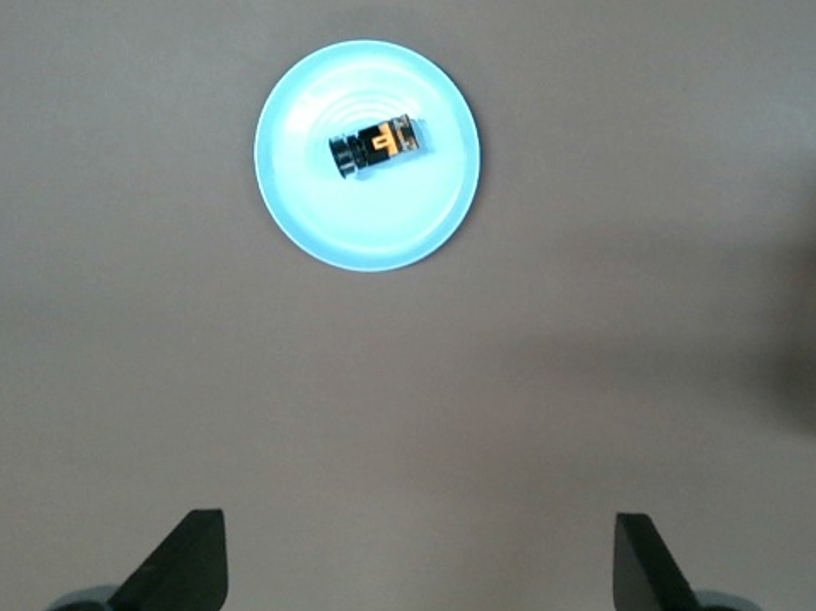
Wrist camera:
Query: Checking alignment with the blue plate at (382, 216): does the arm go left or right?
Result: Left.
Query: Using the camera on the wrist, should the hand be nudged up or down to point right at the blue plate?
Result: Up.
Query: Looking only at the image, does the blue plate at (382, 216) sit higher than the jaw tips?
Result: Yes.
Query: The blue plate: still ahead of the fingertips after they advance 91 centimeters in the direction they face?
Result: No.
